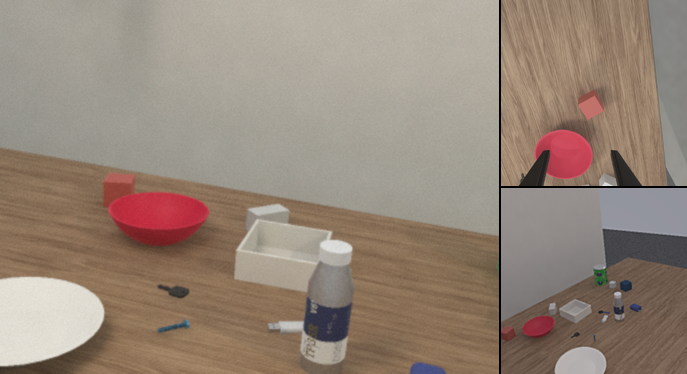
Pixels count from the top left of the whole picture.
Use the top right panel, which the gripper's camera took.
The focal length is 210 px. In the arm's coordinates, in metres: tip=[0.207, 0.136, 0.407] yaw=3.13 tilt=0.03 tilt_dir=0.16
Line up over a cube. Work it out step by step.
Cube: at (590, 104)
Where the gripper would land: (585, 60)
Offset right in the image ≈ 0.012 m
Offset up in the image ≈ -0.087 m
Image right, in the arm's axes = (cos(yaw), sin(yaw)) = (cos(3.13), sin(3.13)) = (-1.000, 0.012)
Image up, in the arm's axes = (-sin(yaw), cos(yaw)) = (-0.012, -1.000)
Move = offset right · image right + offset up · image up = 0.012 · (-1.000, 0.012) + (-0.087) · (-0.012, -1.000) = (-0.011, 0.087) m
Target = tip + move = (0.207, 0.136) + (-0.011, 0.087) = (0.196, 0.223) m
Distance to move = √((-0.011)² + 0.087²) = 0.088 m
Lined up before the move (within 0.02 m)? 0.088 ≥ 0.02, so no
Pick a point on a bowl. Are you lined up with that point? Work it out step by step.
Bowl: at (565, 153)
Where the gripper would land: (585, 60)
Offset right in the image ≈ -0.049 m
Offset up in the image ≈ -0.237 m
Image right, in the arm's axes = (cos(yaw), sin(yaw)) = (cos(3.13), sin(3.13)) = (-1.000, 0.012)
Image up, in the arm's axes = (-sin(yaw), cos(yaw)) = (-0.012, -1.000)
Move = offset right · image right + offset up · image up = -0.049 · (-1.000, 0.012) + (-0.237) · (-0.012, -1.000) = (0.052, 0.236) m
Target = tip + move = (0.207, 0.136) + (0.052, 0.236) = (0.259, 0.372) m
Distance to move = √(0.052² + 0.236²) = 0.242 m
Lined up (within 0.02 m)? 0.242 ≥ 0.02, so no
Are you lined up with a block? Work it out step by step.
Block: at (607, 181)
Where the gripper would land: (585, 60)
Offset right in the image ≈ 0.057 m
Offset up in the image ≈ -0.301 m
Image right, in the arm's axes = (cos(yaw), sin(yaw)) = (cos(3.13), sin(3.13)) = (-1.000, 0.012)
Image up, in the arm's axes = (-sin(yaw), cos(yaw)) = (-0.012, -1.000)
Move = offset right · image right + offset up · image up = 0.057 · (-1.000, 0.012) + (-0.301) · (-0.012, -1.000) = (-0.053, 0.302) m
Target = tip + move = (0.207, 0.136) + (-0.053, 0.302) = (0.154, 0.438) m
Distance to move = √((-0.053)² + 0.302²) = 0.307 m
Lined up (within 0.02 m)? 0.307 ≥ 0.02, so no
